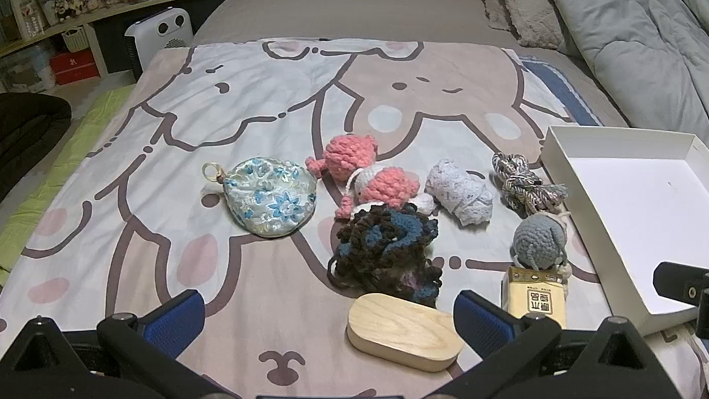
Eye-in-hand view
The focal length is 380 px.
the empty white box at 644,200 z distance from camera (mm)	363
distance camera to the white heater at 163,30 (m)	0.996
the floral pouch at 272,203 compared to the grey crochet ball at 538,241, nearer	grey crochet ball
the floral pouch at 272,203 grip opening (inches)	3.6
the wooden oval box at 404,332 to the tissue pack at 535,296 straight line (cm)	11.7
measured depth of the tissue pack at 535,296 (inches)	10.8
